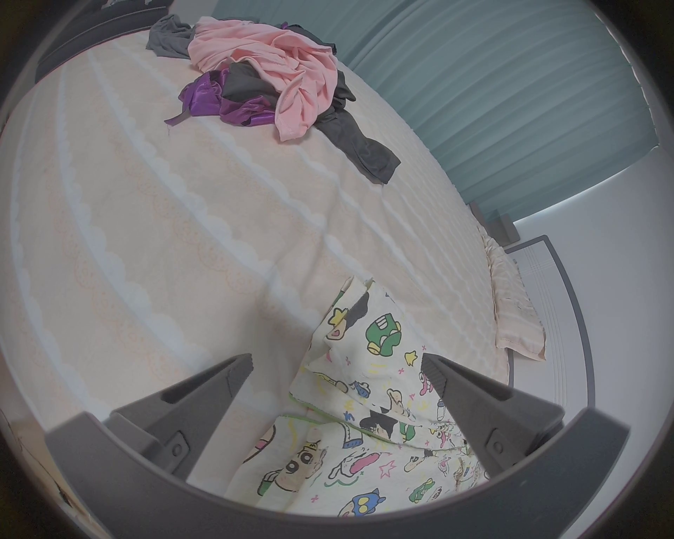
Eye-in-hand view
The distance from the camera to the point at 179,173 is 0.116 m.
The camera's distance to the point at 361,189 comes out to 0.257 m.
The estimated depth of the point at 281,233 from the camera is 0.158 m.
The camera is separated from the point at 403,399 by 0.173 m.
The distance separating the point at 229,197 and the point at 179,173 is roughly 0.052 m.
